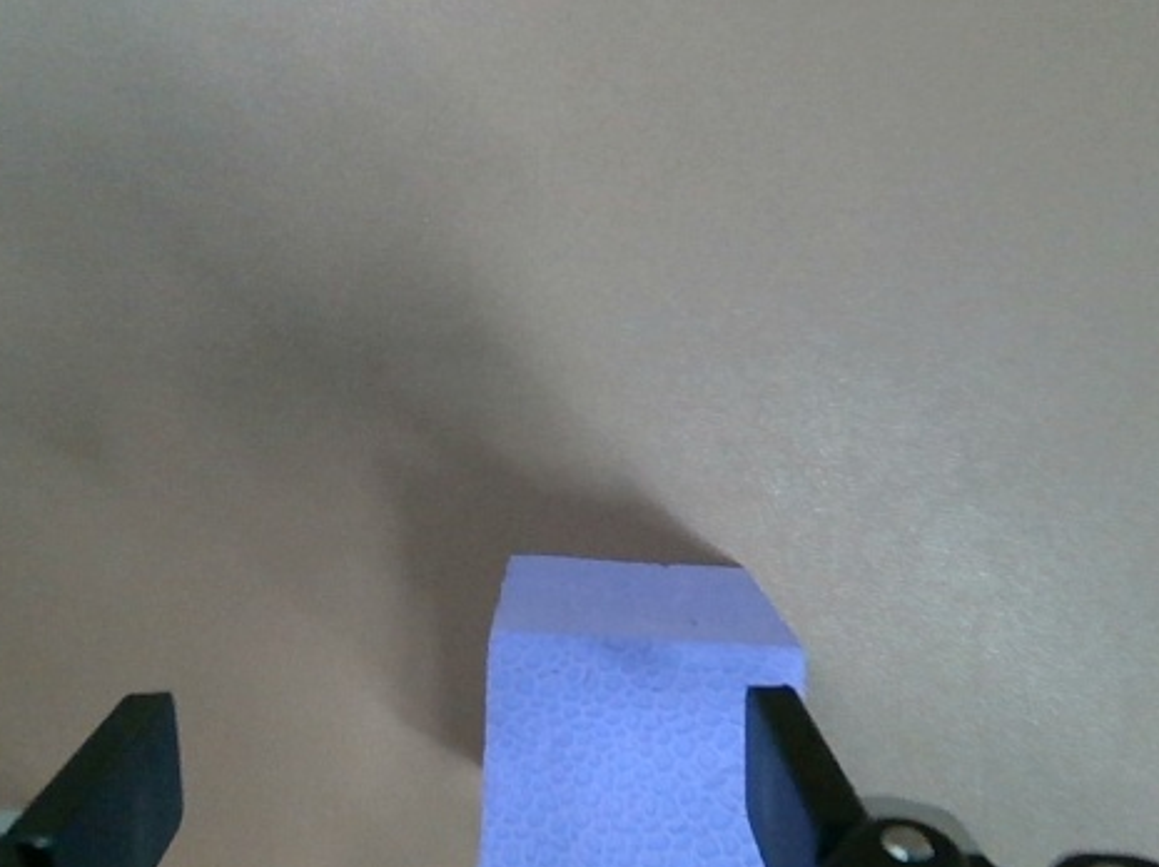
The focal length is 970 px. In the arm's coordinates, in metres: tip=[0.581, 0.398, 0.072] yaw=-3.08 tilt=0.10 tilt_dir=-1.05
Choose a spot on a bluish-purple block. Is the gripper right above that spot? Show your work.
Bluish-purple block: at (624, 663)
Spot straight below the gripper: (493, 583)
Gap right in the picture ≈ 0.028 m
Gap up in the picture ≈ 0.001 m
Picture right, in the arm's axes = (cos(yaw), sin(yaw)) = (cos(-3.08), sin(-3.08)) = (-0.998, -0.062)
Picture up, in the arm's axes = (-sin(yaw), cos(yaw)) = (0.062, -0.998)
Move = gap right × picture right + gap up × picture up = 0.028 × (-0.998, -0.062) + 0.001 × (0.062, -0.998) = (-0.028, -0.003) m
New position = tip + move = (0.581, 0.398) + (-0.028, -0.003) = (0.553, 0.395) m
Distance to move = √((-0.028)² + (-0.003)²) = 0.028 m
Lined up (within 0.02 m)? 0.028 ≥ 0.02, so no
